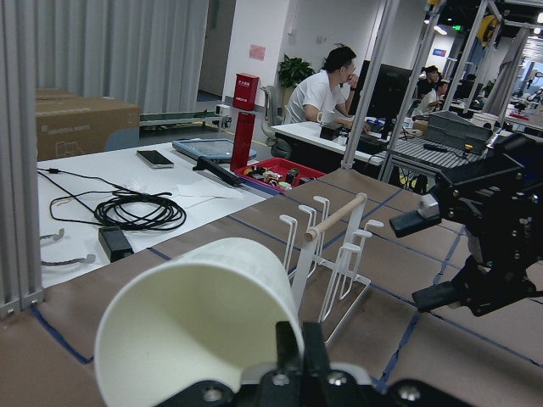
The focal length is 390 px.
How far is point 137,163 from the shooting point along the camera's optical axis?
1.362 metres

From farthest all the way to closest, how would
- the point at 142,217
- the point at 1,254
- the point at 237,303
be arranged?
the point at 142,217
the point at 1,254
the point at 237,303

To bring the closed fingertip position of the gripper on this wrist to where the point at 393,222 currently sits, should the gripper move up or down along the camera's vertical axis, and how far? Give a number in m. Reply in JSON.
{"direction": "up", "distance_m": 0.043}

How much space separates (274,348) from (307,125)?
2.460m

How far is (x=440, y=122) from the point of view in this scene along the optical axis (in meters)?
2.356

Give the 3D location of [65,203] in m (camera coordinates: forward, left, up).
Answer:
(1.012, 0.535, 0.003)

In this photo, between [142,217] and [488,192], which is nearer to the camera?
[488,192]

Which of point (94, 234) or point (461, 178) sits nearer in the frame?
point (461, 178)

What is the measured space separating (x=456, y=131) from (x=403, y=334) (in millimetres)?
1962

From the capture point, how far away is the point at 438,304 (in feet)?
1.203

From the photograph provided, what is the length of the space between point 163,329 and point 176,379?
0.94 inches

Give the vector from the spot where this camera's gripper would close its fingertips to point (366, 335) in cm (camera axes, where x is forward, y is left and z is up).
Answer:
(48.3, -13.9, -15.6)

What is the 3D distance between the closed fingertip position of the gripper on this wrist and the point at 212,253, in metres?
0.054

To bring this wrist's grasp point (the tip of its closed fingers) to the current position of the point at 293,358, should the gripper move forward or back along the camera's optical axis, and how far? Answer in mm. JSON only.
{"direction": "back", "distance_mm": 32}

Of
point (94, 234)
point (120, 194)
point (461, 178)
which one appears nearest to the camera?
point (461, 178)

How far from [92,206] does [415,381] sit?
104.7cm

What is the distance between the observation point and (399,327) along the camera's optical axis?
0.679 metres

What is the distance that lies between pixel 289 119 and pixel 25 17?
2.552 meters

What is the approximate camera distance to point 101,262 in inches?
31.95

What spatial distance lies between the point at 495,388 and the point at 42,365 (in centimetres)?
62.7

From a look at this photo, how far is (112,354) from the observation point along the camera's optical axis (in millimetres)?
160

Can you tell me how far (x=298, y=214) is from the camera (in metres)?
1.038

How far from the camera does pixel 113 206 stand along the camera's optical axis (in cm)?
102.9

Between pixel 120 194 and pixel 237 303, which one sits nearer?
pixel 237 303

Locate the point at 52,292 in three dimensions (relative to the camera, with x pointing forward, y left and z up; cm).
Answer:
(59.0, 33.2, -13.1)

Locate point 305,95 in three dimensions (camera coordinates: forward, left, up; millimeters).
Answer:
(2820, -225, 788)

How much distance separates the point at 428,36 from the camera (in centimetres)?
179.5
